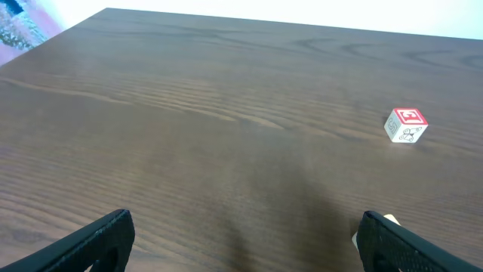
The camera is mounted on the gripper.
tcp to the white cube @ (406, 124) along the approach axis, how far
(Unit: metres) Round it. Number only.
0.19

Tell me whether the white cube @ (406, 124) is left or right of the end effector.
right

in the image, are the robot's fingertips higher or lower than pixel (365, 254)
higher

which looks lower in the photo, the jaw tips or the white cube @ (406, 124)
the jaw tips

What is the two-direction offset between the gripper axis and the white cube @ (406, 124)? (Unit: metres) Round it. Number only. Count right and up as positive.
[0.19, -0.04]

